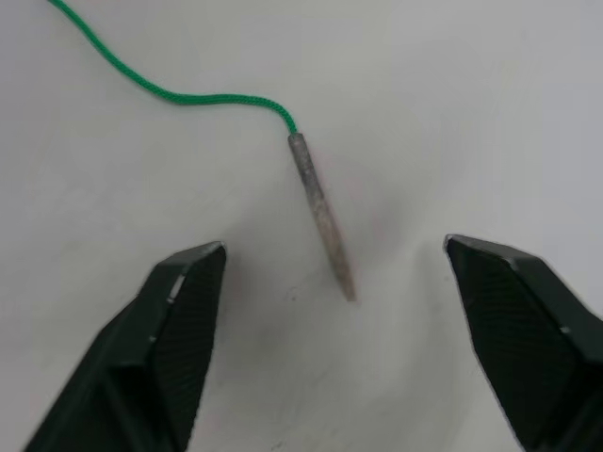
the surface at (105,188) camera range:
4.1 inches
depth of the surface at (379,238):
4.5 inches
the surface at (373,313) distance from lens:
4.3 inches
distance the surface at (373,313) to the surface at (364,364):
0.6 inches
